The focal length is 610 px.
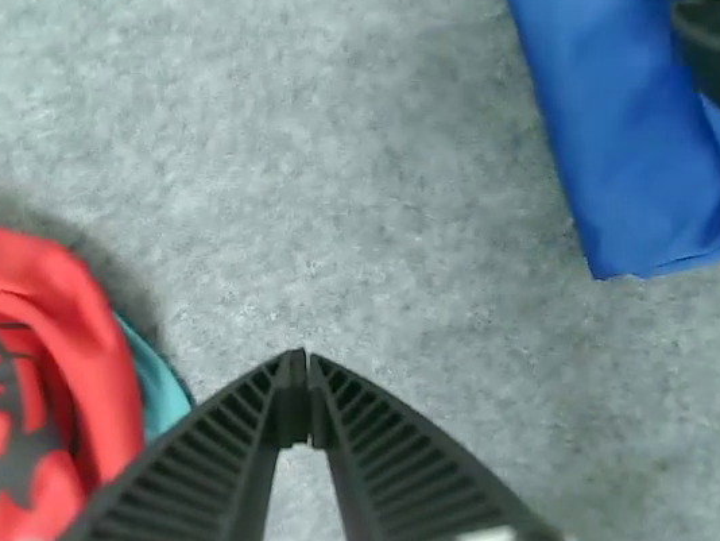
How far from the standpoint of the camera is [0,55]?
0.917 feet

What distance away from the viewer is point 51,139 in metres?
0.28

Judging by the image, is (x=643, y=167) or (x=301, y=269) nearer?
(x=643, y=167)

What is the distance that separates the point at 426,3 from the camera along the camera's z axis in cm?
26.7

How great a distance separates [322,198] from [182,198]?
6.5cm

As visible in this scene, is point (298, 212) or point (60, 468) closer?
point (60, 468)

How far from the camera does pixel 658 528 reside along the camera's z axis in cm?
26.6

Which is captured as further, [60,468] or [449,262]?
[449,262]

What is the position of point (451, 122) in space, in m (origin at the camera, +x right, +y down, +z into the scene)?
(0.040, -0.065, 0.268)

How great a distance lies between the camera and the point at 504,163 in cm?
26.7

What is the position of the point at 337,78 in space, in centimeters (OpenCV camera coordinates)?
(-1.0, -8.6, 27.1)

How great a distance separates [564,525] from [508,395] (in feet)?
0.20

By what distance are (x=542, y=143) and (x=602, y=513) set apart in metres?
0.16

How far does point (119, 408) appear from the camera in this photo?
243 mm

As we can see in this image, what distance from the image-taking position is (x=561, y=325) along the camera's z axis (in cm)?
26.7

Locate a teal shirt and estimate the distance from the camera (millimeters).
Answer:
[158,395], 270 millimeters

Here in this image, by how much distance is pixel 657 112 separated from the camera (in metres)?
0.24

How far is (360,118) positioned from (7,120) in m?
0.17
